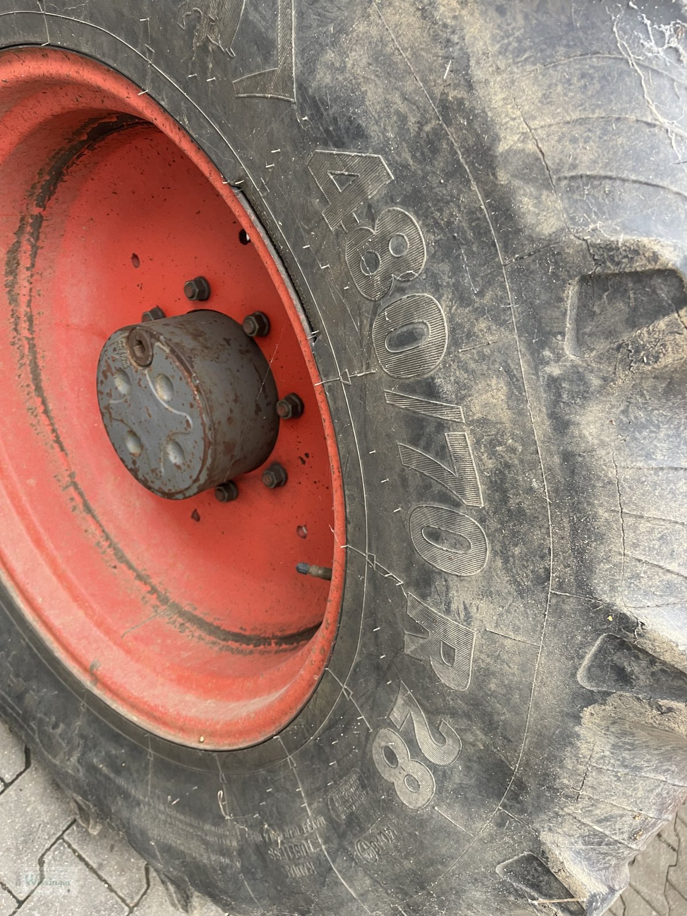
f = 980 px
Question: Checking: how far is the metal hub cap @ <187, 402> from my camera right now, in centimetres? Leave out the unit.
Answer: 103.4

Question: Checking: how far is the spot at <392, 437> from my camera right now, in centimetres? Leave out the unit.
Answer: 83.8

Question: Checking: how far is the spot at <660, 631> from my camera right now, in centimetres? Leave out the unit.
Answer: 77.8

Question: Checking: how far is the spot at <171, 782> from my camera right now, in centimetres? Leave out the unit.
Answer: 110.6

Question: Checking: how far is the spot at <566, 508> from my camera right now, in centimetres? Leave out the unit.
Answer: 78.4

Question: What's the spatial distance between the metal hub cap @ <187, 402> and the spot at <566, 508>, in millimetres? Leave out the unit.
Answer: 437

